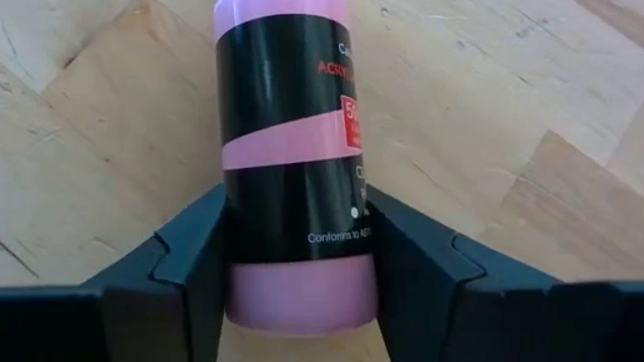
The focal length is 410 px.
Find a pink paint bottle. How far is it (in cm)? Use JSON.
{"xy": [303, 276], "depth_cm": 7.7}
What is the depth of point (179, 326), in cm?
5.5
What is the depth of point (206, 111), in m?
0.113
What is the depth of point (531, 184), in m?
0.115
